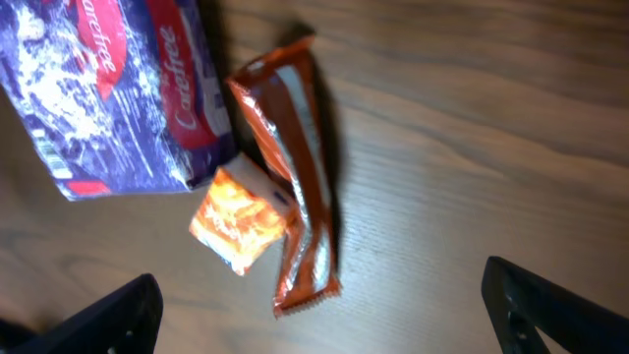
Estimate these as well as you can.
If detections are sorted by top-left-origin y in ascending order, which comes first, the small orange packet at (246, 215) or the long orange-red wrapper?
the long orange-red wrapper
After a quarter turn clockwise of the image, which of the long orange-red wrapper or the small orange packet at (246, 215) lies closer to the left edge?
the small orange packet
